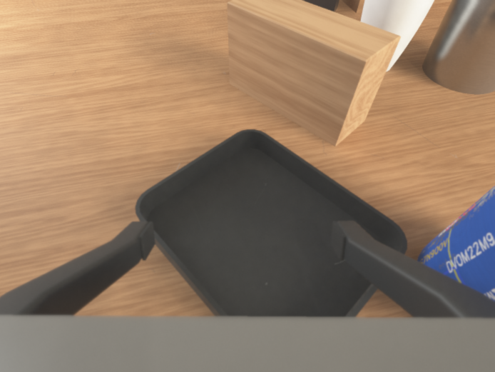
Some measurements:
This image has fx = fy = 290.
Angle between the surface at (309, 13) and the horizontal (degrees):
0
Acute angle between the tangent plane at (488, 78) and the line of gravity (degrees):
4
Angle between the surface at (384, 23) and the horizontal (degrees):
84
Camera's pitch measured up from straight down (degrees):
38
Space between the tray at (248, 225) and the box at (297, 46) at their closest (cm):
4.3
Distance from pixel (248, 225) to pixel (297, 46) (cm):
12.8
